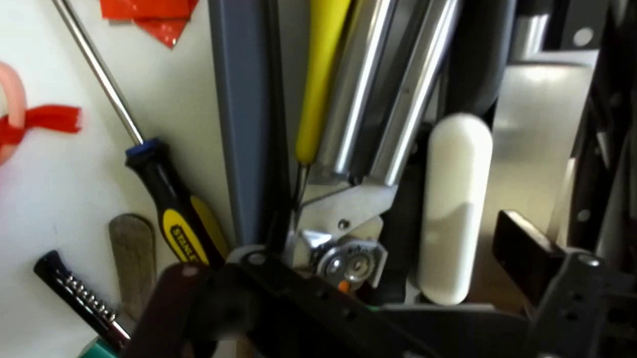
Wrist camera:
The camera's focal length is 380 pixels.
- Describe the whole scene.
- A robot gripper reaches over a collection of tools and kitchen utensils. A screwdriver and a few small items lie on a pale surface at the left, while a can opener, a yellow-handled tool, a rounded white object and a broad metal blade are packed together towards the right. The black jaws of the gripper show along the bottom.
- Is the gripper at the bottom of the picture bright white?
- No, it's black.
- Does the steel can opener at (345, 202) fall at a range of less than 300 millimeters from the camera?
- yes
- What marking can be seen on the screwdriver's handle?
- The word STANLEY is printed on it in dark letters on yellow.
